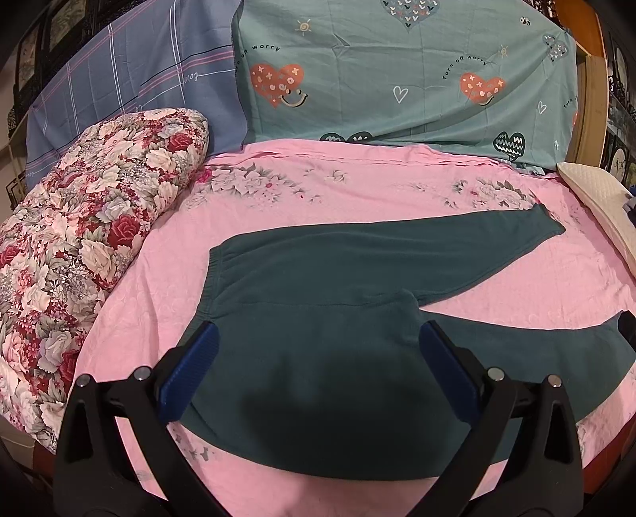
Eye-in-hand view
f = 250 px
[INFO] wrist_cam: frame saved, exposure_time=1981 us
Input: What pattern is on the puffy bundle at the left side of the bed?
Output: Red and white flowers
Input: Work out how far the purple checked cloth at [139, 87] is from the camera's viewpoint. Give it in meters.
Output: 0.497
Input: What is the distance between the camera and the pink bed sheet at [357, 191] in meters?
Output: 0.462
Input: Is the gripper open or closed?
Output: The gripper is open.
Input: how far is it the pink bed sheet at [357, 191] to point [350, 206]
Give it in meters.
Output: 0.055
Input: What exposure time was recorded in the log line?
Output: 1981 us
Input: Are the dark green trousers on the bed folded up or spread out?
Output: They are spread out flat.
